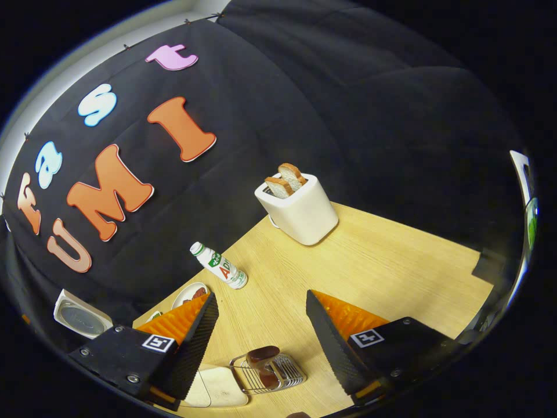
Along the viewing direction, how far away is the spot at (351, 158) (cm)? 90.2 centimeters
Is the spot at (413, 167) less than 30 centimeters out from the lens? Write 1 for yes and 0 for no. 0
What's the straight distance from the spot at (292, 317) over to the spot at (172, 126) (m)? 0.864 meters
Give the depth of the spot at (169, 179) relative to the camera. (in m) 0.686 meters
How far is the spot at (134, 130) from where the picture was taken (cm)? 56.0 centimeters
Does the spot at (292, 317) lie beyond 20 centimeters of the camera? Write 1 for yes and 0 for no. 1
